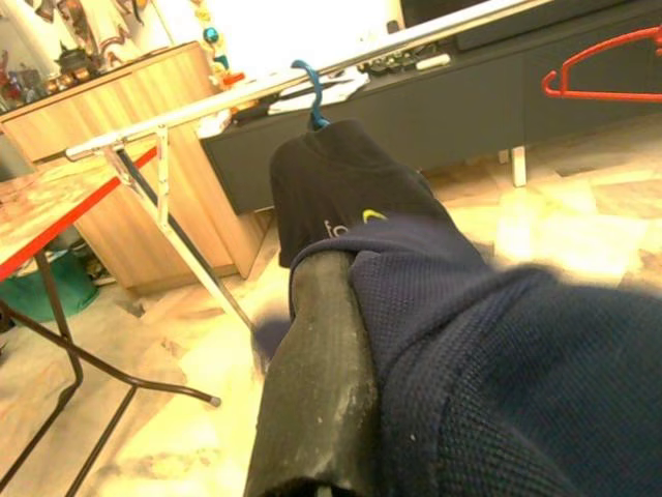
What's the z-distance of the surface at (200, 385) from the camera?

48.8 inches

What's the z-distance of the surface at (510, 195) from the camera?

61.8 inches

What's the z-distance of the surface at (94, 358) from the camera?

42.9 inches

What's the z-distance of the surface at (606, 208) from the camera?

52.6 inches

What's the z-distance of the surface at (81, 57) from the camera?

53.1 inches

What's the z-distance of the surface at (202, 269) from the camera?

27.3 inches

